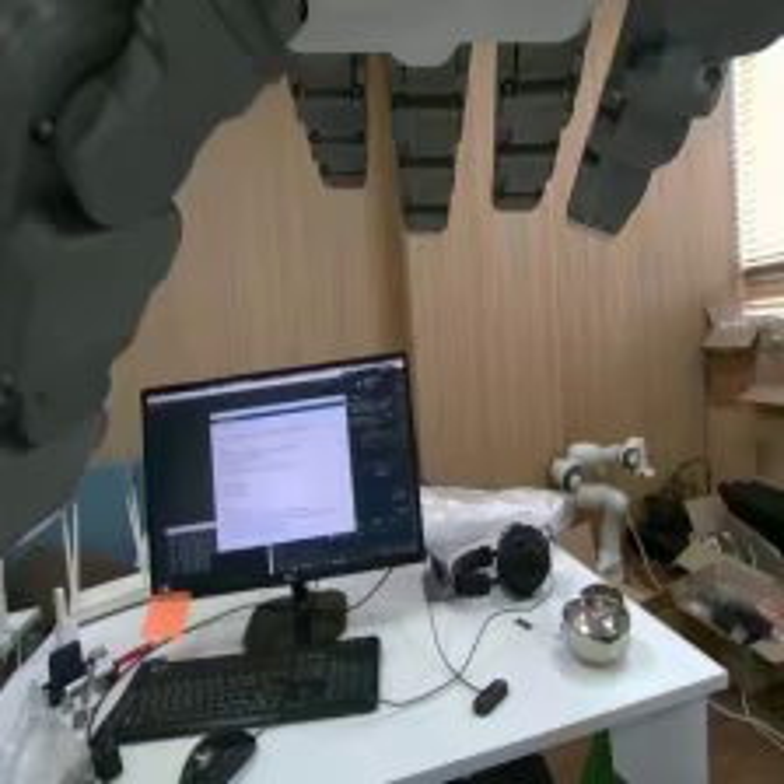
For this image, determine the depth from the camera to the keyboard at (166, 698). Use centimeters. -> 79.4 centimeters
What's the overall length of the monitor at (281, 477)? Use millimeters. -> 538 millimeters
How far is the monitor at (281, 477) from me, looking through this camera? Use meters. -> 0.972 meters
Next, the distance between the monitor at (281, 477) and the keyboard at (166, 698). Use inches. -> 13.6 inches
